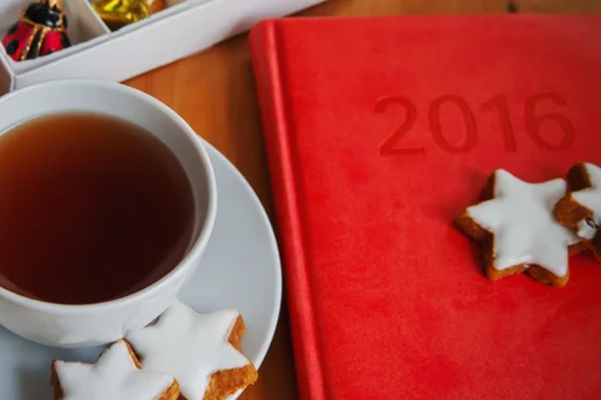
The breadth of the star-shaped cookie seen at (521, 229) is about 0.052 m.
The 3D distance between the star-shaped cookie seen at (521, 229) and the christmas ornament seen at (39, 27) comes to 0.224 m.
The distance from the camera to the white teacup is 0.456 m.
